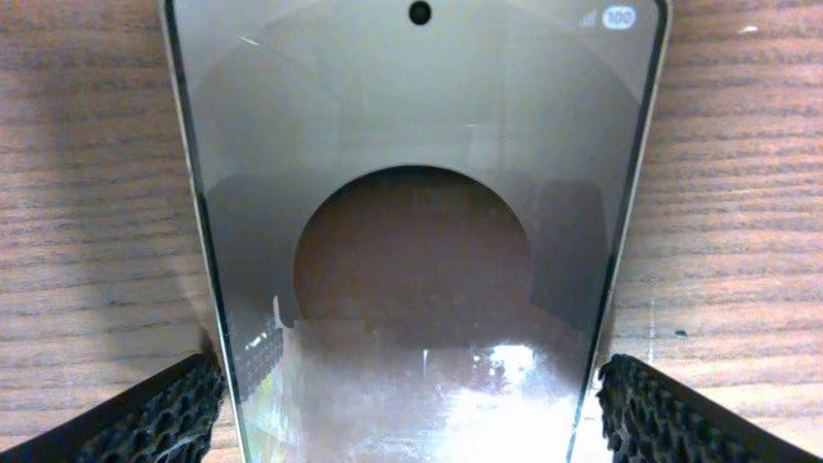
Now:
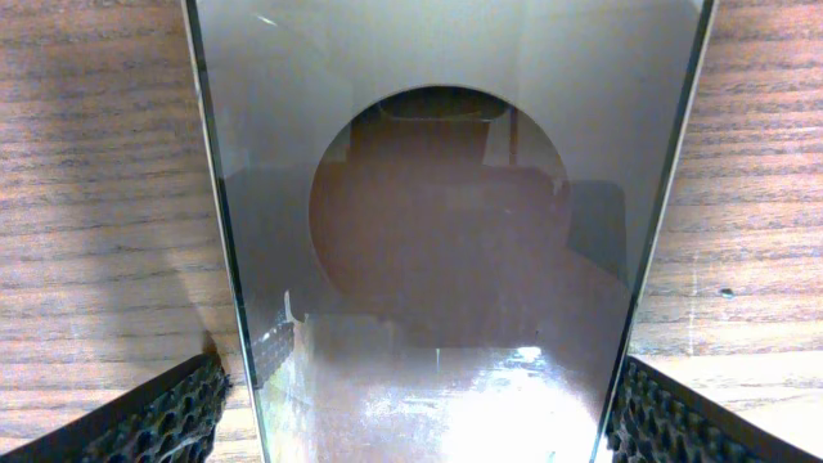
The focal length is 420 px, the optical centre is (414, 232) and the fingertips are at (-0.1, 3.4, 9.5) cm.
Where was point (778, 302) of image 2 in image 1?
[728, 342]
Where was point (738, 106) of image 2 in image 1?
[684, 171]
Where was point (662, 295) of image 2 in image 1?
[623, 337]
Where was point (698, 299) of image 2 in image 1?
[656, 340]
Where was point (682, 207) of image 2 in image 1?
[637, 260]
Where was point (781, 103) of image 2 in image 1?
[720, 169]
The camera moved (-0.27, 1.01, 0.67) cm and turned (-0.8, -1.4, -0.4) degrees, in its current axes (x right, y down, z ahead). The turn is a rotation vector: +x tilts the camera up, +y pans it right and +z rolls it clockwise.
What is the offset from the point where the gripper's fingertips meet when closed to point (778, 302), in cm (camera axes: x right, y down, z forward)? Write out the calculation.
Match in image 1: (728, 342)
Lens distortion: small
Without the rotation = (728, 342) rotated by (0.8, 1.4, 0.4) degrees = (742, 340)
Disparity in y = 340 - 302 = 38 px
Pixels from centre = 340 - 232 = 108 px
Depth = (focal length * move down - pixels from centre * move ahead) / disparity = (420 * 1.01 - 108 * 0.67) / 38 = (424.2 - 72.36) / 38 = 351.84 / 38 = 9.3 cm
Right of the camera ≈ 8.2 cm
Down from the camera ≈ 1.6 cm
From the fingertips = (right, down, depth) - fingertips = (8.2, 1.6, 9.3) - (-0.1, 3.4, 9.5) = (8.3, -1.8, -0.2) cm
Would closing now pinch that exact spot? no
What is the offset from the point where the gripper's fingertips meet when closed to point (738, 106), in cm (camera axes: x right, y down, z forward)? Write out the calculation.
Match in image 1: (684, 171)
Lens distortion: small
Without the rotation = (684, 171) rotated by (0.8, 1.4, 0.4) degrees = (700, 166)
Disparity in y = 166 - 106 = 60 px
Pixels from centre = 166 - 232 = -66 px
Depth = (focal length * move down - pixels from centre * move ahead) / disparity = (420 * 1.01 - (-66) * 0.67) / 60 = (424.2 - (-44.22)) / 60 = 468.42 / 60 = 7.8 cm
Right of the camera = (x - centre x) * depth / focal length = (738 - 414) * 7.8 / 420 = 6.0 cm
Down from the camera = (y - centre y) * depth / focal length = (106 - 232) * 7.8 / 420 = -2.3 cm
From the fingertips = (right, down, depth) - fingertips = (6.0, -2.3, 7.8) - (-0.1, 3.4, 9.5) = (6.1, -5.7, -1.7) cm
Would closing now pinch that exact spot? no
